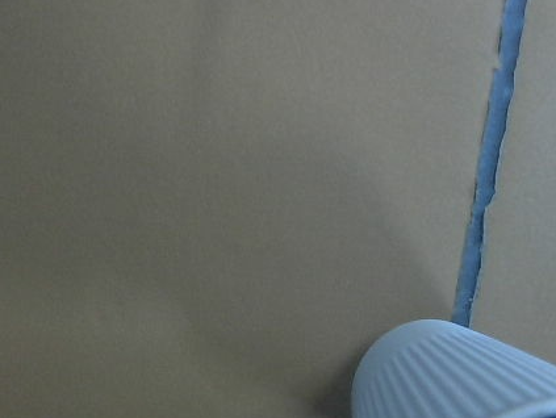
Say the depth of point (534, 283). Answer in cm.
24.1
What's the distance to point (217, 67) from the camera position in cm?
22.2
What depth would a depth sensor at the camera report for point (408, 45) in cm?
23.1
